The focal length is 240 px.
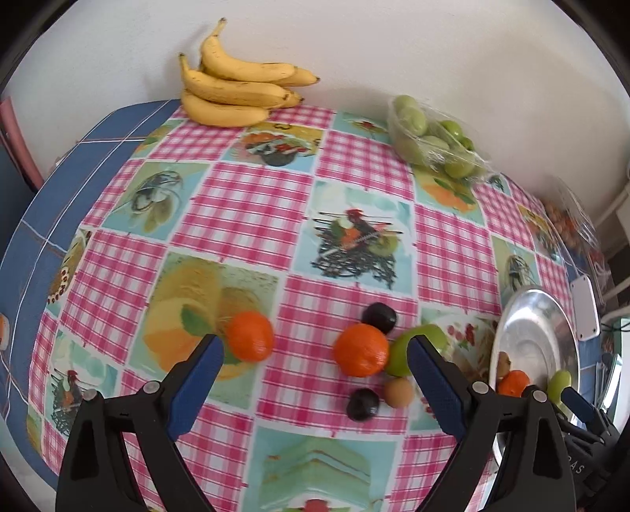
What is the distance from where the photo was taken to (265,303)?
0.197 metres

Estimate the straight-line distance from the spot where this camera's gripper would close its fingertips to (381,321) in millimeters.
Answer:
71

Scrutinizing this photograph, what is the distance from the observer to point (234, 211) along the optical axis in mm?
234

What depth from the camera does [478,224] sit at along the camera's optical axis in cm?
27.1

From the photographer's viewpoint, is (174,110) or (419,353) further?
(174,110)

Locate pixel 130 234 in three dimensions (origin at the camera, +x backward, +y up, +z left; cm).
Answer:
(-20.7, 4.0, 20.1)

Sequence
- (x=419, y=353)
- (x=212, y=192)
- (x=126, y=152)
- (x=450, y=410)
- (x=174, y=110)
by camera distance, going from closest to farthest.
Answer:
(x=450, y=410)
(x=419, y=353)
(x=212, y=192)
(x=126, y=152)
(x=174, y=110)

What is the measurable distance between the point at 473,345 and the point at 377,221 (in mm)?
168

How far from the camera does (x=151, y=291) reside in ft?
0.611

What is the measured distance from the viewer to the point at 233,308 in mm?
191

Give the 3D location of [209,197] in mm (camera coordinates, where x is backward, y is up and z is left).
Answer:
(-239, 80, 115)

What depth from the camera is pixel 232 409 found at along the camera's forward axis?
6.10 inches

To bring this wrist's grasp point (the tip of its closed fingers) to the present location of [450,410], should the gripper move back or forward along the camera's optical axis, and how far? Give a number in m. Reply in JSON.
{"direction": "back", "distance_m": 0.069}

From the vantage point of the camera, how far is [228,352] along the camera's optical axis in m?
0.175

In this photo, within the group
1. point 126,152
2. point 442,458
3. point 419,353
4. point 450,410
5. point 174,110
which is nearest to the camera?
point 450,410

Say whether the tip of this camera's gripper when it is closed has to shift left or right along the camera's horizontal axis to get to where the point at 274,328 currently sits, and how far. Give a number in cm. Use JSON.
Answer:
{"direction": "left", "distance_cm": 3.1}

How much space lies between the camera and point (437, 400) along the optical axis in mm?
71

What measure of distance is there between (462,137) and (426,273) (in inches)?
10.04

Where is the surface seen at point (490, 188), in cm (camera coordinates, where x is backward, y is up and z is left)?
(-32.9, 14.8, -31.5)

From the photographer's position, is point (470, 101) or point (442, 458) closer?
point (442, 458)

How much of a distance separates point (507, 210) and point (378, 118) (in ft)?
0.917

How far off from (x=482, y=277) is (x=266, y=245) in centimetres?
24.5

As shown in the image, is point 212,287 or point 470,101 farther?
point 470,101

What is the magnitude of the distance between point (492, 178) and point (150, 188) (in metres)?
0.558

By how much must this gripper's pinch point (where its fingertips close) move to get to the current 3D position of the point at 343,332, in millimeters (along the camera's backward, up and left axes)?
(-37, -10, -21)

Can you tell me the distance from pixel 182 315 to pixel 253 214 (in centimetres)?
12.0

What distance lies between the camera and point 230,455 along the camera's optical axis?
0.136m
